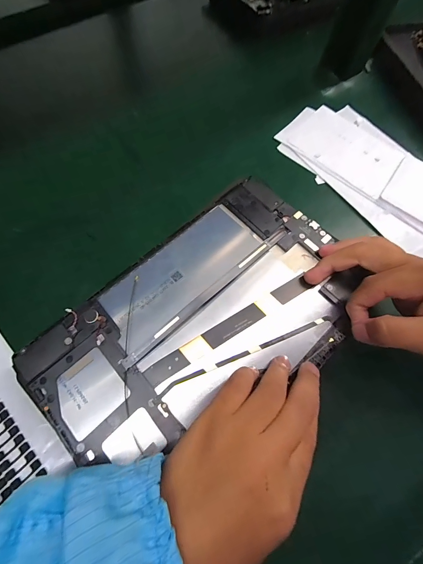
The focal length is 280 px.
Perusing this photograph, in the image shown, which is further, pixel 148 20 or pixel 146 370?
pixel 148 20

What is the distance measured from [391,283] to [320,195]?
14.0 cm

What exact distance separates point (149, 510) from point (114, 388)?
0.075 meters

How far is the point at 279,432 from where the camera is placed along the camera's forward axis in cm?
15.2

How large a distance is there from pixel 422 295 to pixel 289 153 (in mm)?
199

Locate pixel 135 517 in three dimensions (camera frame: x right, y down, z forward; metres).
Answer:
(-0.034, 0.104, 0.134)

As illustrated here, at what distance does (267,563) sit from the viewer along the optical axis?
20.5 cm

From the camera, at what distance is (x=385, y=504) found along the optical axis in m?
0.211

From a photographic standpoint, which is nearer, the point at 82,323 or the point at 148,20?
the point at 82,323

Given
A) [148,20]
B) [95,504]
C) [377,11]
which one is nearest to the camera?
[95,504]

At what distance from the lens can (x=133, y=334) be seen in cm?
20.6

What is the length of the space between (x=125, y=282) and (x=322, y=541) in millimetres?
228

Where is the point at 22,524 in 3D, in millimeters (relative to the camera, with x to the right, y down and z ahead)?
(-85, 108, 135)

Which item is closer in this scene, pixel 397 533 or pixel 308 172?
pixel 397 533

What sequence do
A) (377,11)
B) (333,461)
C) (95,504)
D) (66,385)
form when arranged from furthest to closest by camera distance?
(377,11)
(333,461)
(66,385)
(95,504)

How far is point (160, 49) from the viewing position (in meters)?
0.733

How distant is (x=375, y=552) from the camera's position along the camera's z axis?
0.201m

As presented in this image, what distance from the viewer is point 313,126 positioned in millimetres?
303

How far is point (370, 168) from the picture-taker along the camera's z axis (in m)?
0.290

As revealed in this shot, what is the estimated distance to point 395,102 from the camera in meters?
0.330

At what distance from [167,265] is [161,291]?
2.1 centimetres

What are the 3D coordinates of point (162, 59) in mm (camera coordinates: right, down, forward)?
(-140, -631, 749)

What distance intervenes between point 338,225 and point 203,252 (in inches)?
5.80
